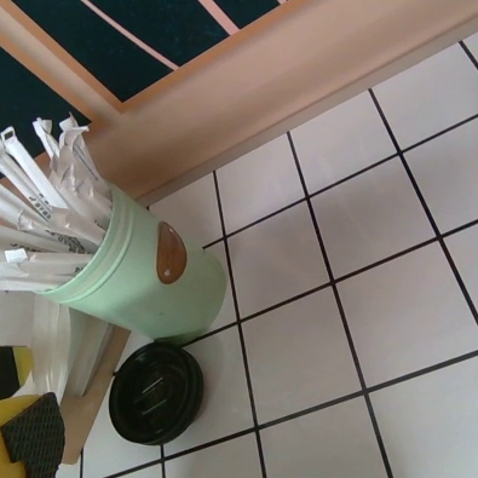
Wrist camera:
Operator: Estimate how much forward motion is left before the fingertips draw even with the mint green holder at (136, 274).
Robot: 264mm
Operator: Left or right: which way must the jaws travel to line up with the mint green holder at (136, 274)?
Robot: Left
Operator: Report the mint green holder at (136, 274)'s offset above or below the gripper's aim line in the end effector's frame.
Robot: 122mm down
